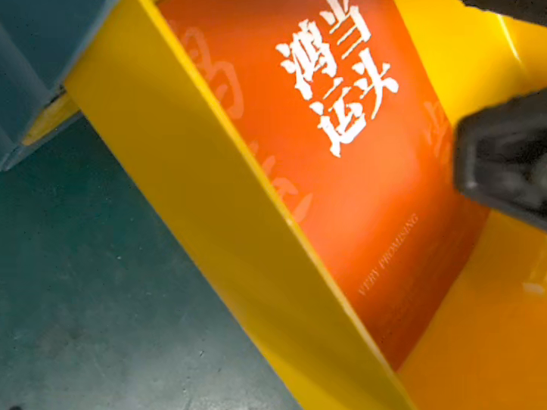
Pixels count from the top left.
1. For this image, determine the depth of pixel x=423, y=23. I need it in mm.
216 mm
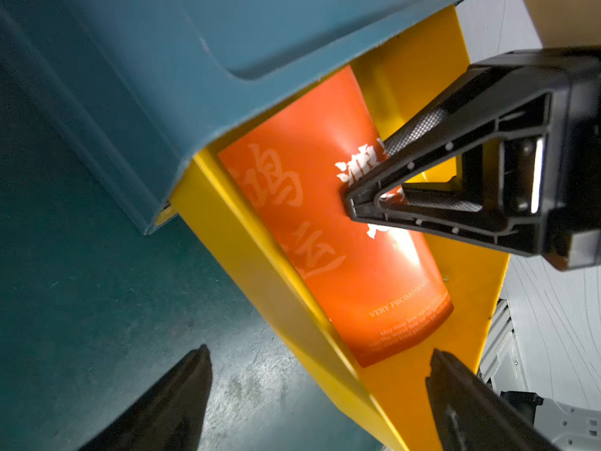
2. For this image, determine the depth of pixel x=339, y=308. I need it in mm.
118 mm
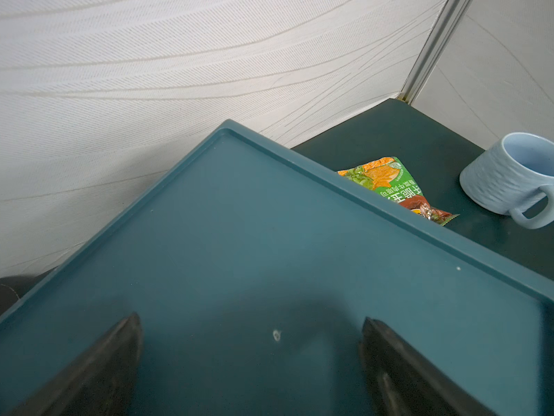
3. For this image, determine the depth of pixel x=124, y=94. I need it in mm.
247 mm
